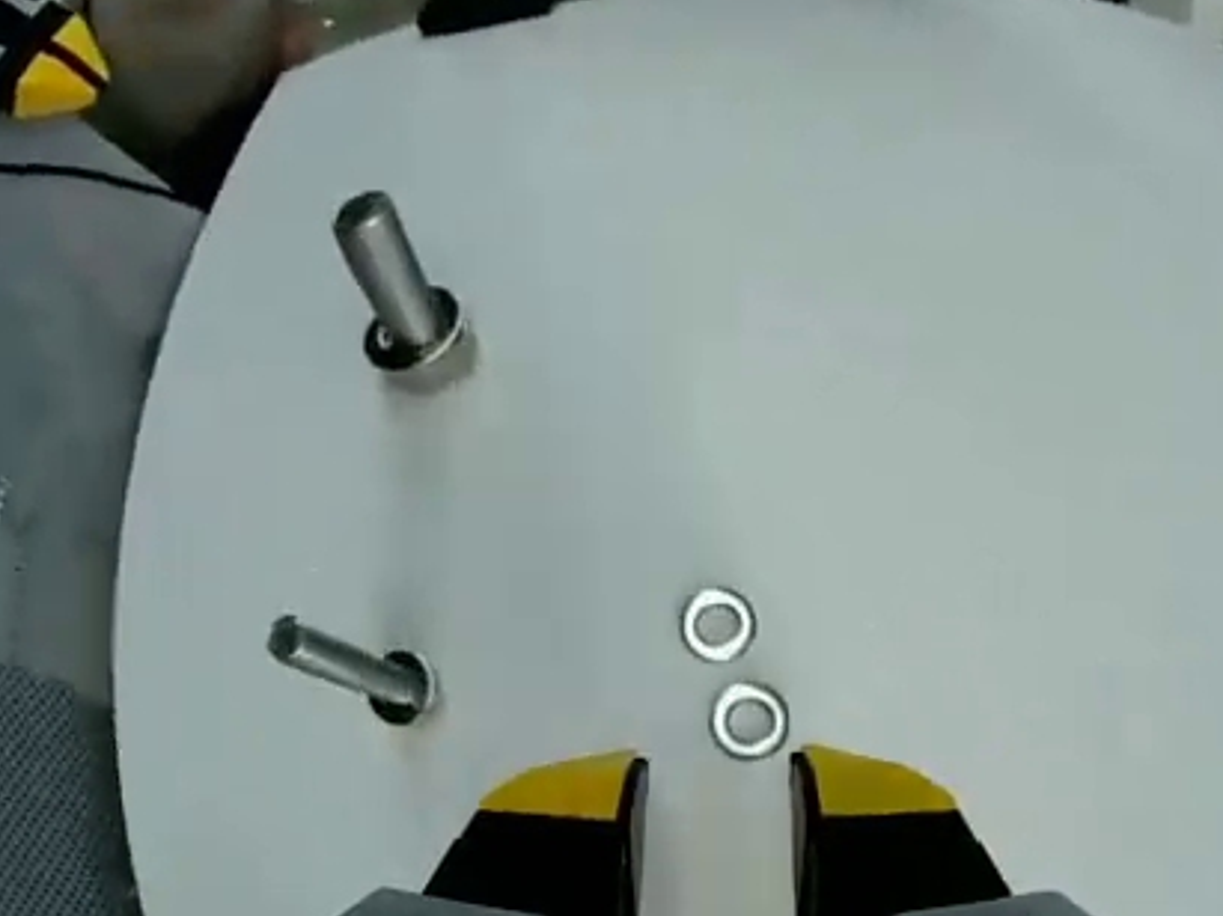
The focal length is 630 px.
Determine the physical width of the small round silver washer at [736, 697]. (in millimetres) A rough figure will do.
19 mm
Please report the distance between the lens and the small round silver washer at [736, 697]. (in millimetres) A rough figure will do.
151 mm
